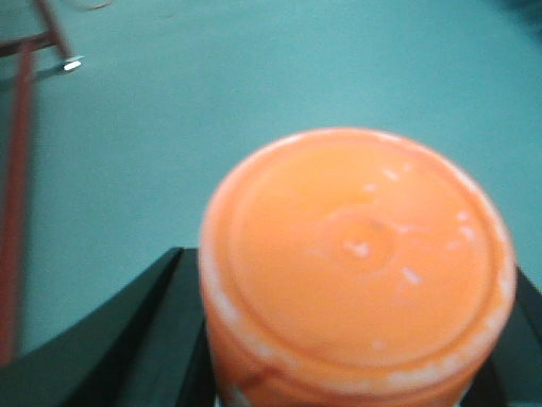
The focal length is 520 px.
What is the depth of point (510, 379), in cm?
8.4
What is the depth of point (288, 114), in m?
1.732
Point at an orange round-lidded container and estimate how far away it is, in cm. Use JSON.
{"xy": [357, 258], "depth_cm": 8.7}
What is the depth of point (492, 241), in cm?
9.3
